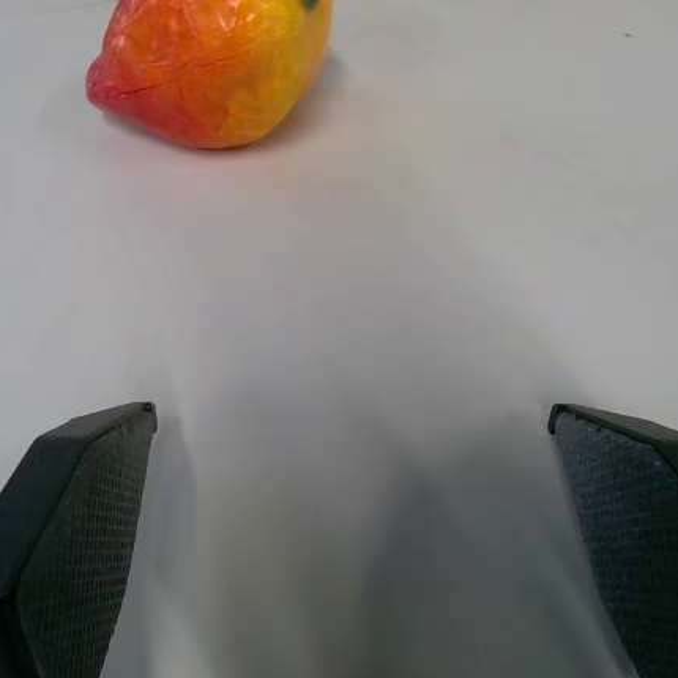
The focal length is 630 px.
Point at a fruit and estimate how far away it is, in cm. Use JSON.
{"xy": [213, 63], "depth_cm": 14.8}
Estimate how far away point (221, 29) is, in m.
0.144
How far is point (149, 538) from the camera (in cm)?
10.1
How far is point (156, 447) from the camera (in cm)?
11.1
